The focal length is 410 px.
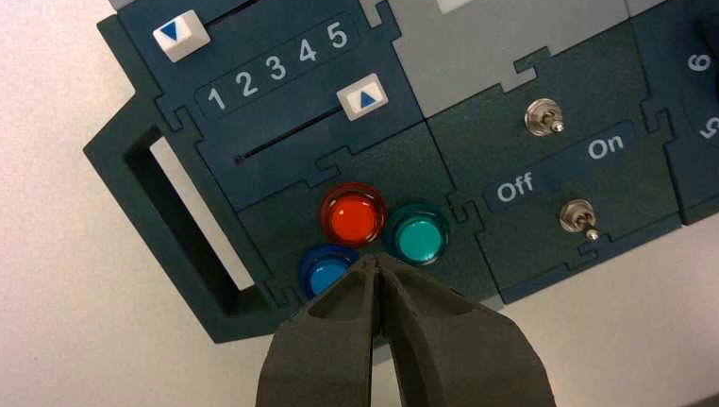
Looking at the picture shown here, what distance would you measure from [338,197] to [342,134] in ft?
0.10

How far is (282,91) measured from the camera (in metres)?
0.18

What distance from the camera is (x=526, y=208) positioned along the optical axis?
199 millimetres

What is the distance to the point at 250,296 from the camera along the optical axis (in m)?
0.23

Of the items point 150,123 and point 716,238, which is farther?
point 716,238

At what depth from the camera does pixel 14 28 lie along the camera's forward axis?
238mm

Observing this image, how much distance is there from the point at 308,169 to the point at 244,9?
7.3cm

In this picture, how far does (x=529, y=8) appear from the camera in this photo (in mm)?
173

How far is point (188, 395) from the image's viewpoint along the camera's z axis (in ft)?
1.04

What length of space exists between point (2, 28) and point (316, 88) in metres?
0.21

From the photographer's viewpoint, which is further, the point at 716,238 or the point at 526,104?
the point at 716,238

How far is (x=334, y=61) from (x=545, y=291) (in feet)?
0.79

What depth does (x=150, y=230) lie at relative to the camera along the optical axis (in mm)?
197

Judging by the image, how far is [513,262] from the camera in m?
0.21

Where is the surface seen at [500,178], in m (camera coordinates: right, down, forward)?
(0.067, -0.012, 0.194)

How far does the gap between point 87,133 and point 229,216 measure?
0.14 metres

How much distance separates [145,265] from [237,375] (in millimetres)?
110

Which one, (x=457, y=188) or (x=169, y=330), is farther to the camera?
(x=169, y=330)

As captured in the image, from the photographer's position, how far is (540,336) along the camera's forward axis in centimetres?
32.4

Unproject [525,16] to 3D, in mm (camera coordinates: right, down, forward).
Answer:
(71, -80, 174)

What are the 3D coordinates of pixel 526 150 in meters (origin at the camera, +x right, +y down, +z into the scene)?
(0.078, -0.025, 0.191)
